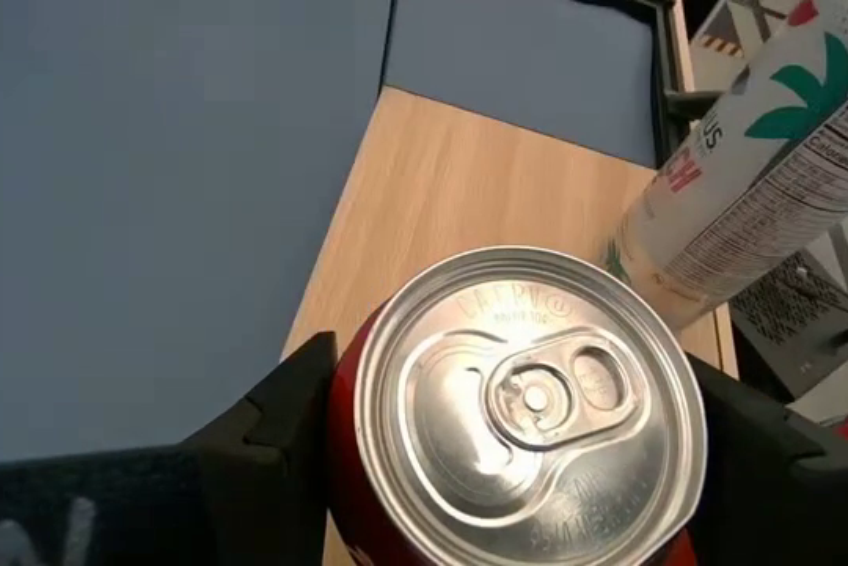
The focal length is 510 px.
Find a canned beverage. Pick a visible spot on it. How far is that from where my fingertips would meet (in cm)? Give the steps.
Where the fingertips would meet: pixel (510, 373), depth ≈ 10.9 cm
Canned beverage: pixel (515, 430), depth ≈ 7.2 cm
Forward = object depth - fingertip depth = 7.2 - 10.9 = -3.7 cm
Right of the fingertips ≈ -0.3 cm
Down from the fingertips ≈ 0.2 cm
Total distance = √(forward² + right² + down²) = √((-3.7)² + (-0.3)² + 0.2²) = 3.7 cm
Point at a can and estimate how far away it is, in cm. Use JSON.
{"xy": [834, 117], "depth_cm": 13.0}
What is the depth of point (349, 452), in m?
0.07
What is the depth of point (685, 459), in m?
0.07
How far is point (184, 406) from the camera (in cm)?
20.4
